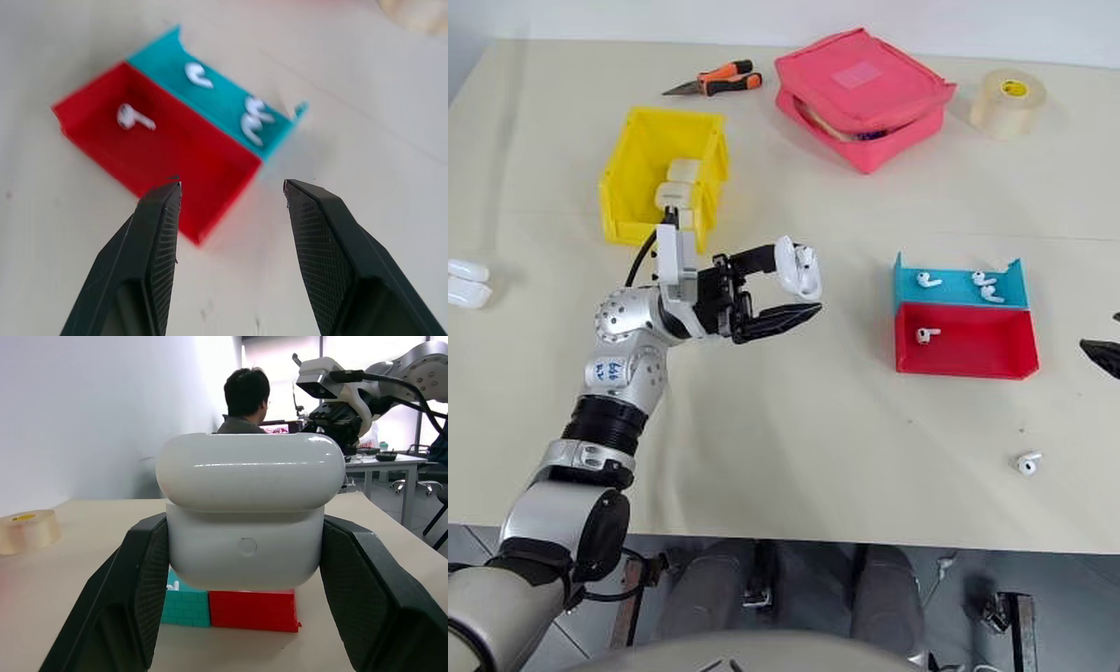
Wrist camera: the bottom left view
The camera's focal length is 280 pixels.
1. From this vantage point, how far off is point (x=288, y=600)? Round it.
22 cm
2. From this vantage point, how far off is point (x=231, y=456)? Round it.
8 cm
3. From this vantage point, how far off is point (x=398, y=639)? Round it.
6 cm
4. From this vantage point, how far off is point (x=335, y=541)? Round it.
8 cm
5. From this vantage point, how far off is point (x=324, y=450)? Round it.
8 cm
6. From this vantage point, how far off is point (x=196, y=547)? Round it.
9 cm
